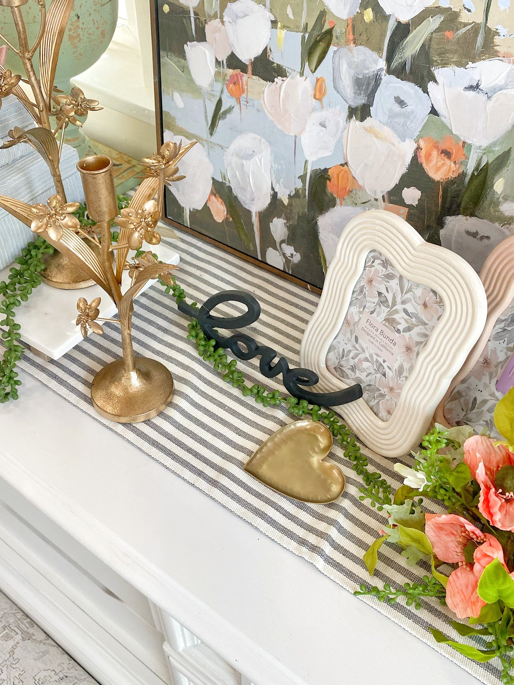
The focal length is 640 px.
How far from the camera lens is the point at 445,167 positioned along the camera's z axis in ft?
2.32

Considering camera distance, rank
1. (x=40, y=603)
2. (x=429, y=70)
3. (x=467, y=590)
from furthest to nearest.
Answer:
(x=40, y=603) → (x=429, y=70) → (x=467, y=590)

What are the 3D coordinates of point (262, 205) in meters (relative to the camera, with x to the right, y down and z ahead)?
(0.01, -0.19, 0.91)

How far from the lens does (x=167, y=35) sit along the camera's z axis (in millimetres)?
871

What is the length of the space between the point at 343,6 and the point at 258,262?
0.38 metres

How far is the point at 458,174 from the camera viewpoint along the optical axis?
2.31ft

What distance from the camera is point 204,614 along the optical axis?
0.63m

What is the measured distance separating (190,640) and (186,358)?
0.35 meters

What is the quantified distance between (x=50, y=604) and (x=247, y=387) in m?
0.62

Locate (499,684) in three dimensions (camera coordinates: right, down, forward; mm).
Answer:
(220, 311, 577)

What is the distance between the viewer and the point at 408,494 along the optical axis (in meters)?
0.65

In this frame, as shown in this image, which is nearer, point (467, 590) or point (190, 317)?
point (467, 590)

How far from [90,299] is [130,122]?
1.46 ft

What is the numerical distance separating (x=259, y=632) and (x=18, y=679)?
26.7 inches

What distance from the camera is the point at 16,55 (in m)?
0.94

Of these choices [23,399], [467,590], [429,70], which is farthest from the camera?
[23,399]

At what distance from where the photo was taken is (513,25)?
60 centimetres

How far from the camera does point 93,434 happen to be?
778mm

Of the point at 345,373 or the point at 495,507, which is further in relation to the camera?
the point at 345,373

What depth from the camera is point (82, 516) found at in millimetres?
701

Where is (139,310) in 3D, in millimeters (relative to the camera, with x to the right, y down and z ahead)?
(-172, -48, 932)

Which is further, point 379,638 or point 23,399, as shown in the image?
point 23,399

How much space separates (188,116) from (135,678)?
2.89 feet
